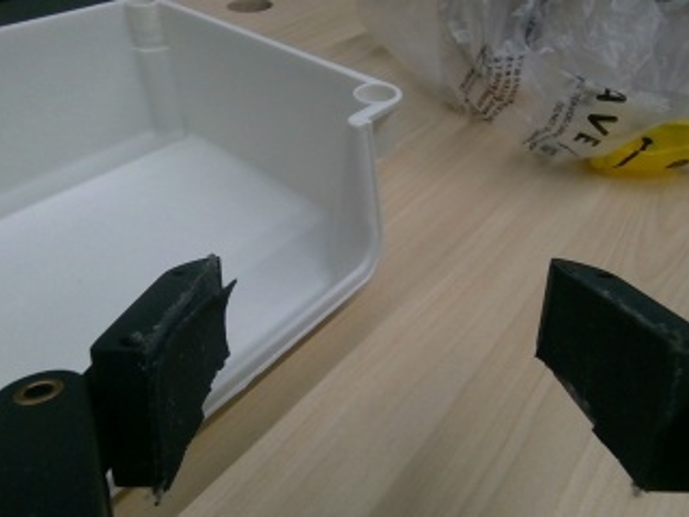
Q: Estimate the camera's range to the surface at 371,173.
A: 7.0 in
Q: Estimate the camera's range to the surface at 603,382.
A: 3.2 in
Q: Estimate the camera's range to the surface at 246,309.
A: 8.2 in
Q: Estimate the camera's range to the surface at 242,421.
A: 6.8 in
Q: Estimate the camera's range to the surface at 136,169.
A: 11.1 in
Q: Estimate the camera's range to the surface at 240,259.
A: 9.0 in
